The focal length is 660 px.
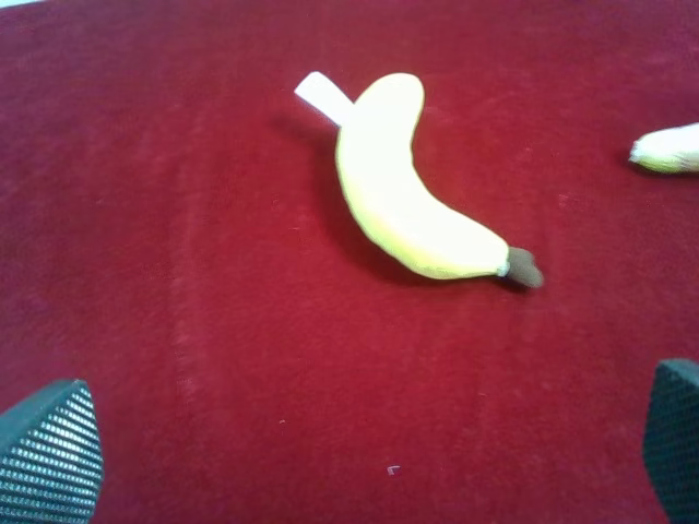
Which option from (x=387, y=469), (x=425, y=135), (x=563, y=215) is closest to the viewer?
(x=387, y=469)

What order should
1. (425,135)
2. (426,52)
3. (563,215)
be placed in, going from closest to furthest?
(563,215), (425,135), (426,52)

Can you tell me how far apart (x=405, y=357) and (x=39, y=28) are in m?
0.43

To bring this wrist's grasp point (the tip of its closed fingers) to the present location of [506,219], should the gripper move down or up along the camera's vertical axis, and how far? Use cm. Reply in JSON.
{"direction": "up", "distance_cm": 5.7}

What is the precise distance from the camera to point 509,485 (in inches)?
13.74

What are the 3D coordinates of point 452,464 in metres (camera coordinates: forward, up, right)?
(0.355, -0.107, 0.053)

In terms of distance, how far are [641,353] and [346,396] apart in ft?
0.57

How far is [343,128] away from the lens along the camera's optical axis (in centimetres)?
45.3

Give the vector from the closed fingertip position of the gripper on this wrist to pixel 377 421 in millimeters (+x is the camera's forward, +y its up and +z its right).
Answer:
(248, -60, 10)

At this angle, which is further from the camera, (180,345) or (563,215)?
(563,215)

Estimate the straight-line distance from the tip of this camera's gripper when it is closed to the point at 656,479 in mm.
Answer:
51

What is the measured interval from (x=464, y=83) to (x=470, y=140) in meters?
0.06

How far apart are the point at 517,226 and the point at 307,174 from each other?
149mm

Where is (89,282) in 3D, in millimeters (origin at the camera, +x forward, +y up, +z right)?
(424, -12, -167)

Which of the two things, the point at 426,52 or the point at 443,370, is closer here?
the point at 443,370

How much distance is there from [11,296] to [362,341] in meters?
0.22

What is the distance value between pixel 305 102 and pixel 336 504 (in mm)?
302

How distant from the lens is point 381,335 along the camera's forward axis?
0.40m

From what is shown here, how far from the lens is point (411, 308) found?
409 millimetres

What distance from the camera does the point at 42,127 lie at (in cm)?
50.3

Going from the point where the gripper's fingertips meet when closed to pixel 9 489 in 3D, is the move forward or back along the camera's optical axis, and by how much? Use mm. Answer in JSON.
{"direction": "back", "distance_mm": 28}

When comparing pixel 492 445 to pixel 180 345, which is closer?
pixel 492 445

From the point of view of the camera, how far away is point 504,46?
54.5cm

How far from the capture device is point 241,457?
359mm

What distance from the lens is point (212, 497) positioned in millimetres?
347

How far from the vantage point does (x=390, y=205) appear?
0.41 metres

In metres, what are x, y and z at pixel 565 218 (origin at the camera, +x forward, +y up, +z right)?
(0.446, 0.030, 0.141)
